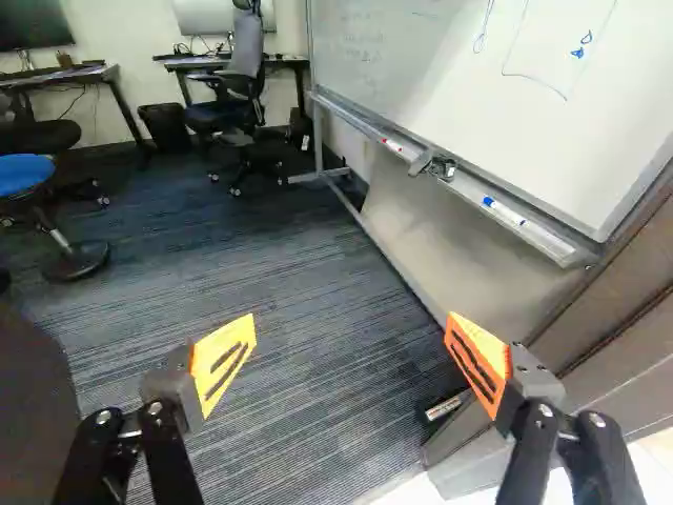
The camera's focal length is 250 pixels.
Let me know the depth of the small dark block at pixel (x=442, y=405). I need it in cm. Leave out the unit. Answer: 80
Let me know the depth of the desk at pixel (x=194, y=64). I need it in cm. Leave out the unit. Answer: 197
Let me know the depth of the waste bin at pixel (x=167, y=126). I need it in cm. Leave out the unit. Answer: 238
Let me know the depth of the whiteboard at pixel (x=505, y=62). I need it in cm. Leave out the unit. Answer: 56
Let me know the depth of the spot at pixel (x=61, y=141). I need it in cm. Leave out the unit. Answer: 148
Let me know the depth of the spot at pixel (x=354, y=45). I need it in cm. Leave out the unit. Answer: 109
